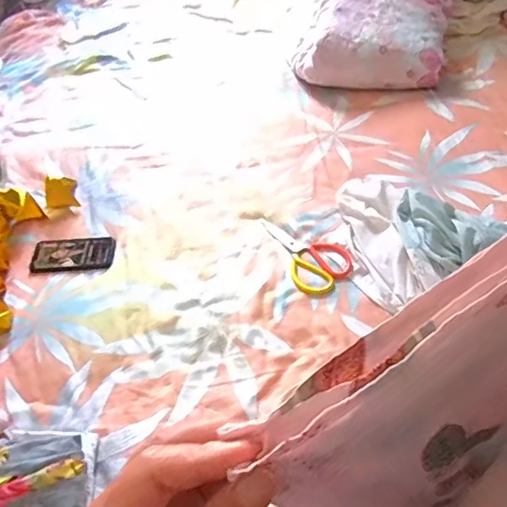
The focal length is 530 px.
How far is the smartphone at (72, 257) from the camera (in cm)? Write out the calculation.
Edges: (31, 258), (115, 253)
True size across the view ≈ 16.3 cm
Size in the image = √((115 − 31)² + (258 − 253)²) = 84 px
Depth = focal length × true size ÷ size in the image = 530 × 16.3 ÷ 84 = 102.8 cm
